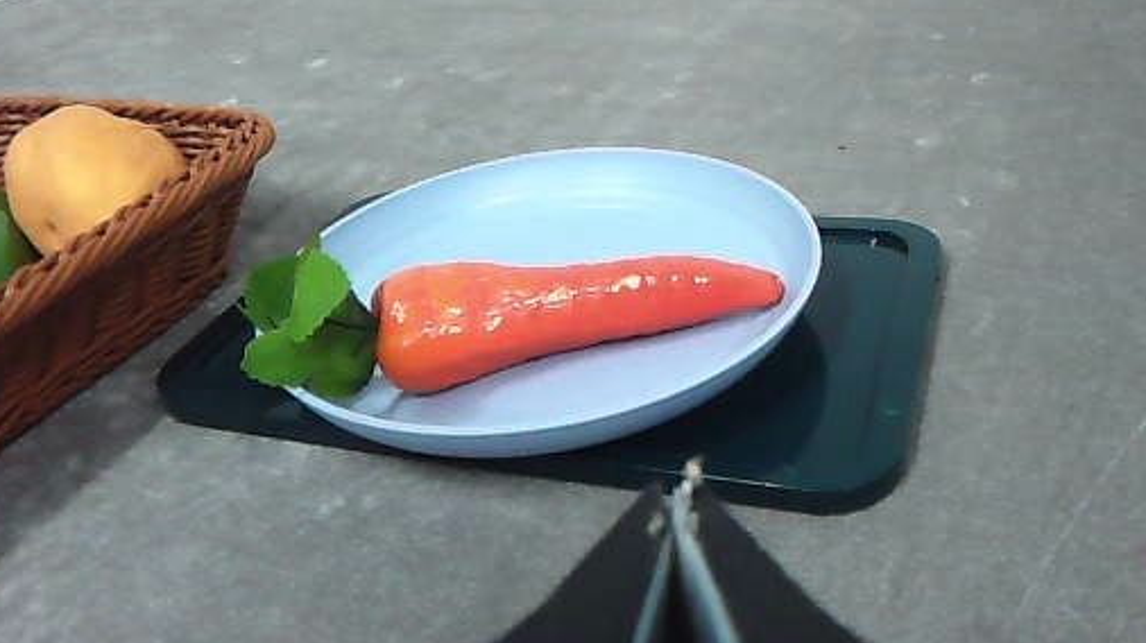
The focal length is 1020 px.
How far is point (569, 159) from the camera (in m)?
0.445
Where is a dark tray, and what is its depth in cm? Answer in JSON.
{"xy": [809, 435], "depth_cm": 31.5}
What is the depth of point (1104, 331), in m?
0.354
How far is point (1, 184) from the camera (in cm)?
47.4
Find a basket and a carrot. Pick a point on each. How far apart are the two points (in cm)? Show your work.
Basket: at (75, 311), depth ≈ 35.3 cm
Carrot: at (463, 318), depth ≈ 32.9 cm
Gap in the image plane ≈ 13.8 cm
Depth gap = 35.3 - 32.9 = 2.4 cm
Total distance = √(gap in the image plane² + depth gap²) = √(13.8² + 2.4²) = 14.0 cm
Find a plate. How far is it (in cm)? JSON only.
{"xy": [574, 204], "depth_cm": 43.7}
